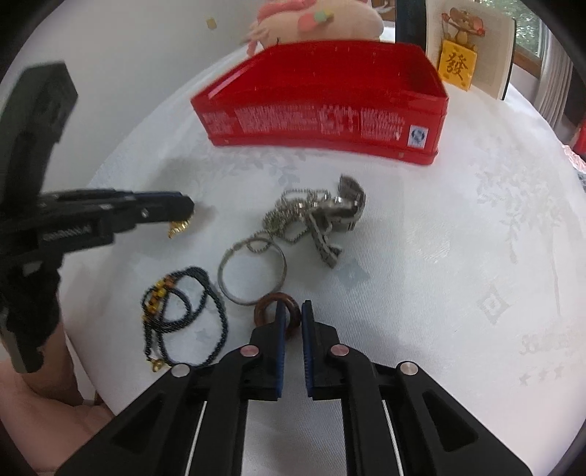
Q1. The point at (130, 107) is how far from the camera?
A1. Approximately 38.6 cm

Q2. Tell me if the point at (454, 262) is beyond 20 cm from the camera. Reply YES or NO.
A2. NO

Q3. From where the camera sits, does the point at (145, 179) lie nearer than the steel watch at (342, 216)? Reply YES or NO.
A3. NO

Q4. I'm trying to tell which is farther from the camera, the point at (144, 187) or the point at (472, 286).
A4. The point at (144, 187)

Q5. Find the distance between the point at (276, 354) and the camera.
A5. Approximately 8.0 cm

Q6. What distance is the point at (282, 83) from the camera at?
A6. Approximately 30.0 cm

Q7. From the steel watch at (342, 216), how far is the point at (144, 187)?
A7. Approximately 25.6 cm

